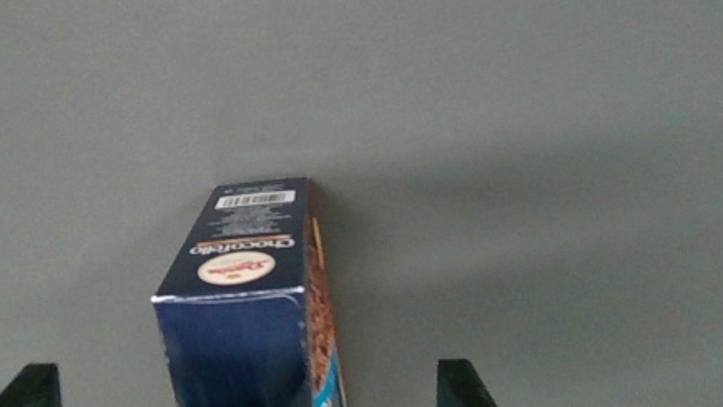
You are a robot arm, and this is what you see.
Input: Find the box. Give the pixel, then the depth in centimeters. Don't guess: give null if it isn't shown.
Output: column 255, row 371, 19.0 centimeters
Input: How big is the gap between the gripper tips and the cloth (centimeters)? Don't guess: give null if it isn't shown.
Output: null
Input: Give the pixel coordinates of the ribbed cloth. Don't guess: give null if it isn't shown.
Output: null
